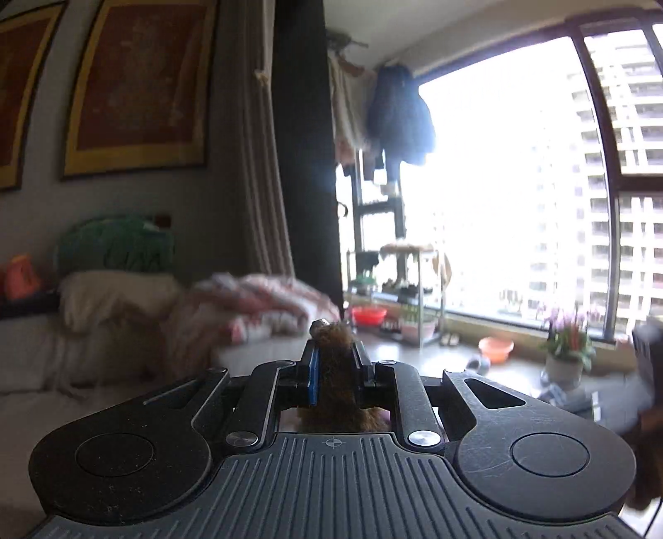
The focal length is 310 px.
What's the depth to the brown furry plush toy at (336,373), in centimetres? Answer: 12.5 cm
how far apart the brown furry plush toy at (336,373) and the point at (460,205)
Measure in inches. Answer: 102.1 in
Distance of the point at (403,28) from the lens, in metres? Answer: 1.839 m
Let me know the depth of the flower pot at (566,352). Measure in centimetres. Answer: 131.4 cm
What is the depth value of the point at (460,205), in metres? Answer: 2.404 m
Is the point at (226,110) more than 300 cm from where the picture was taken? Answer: no
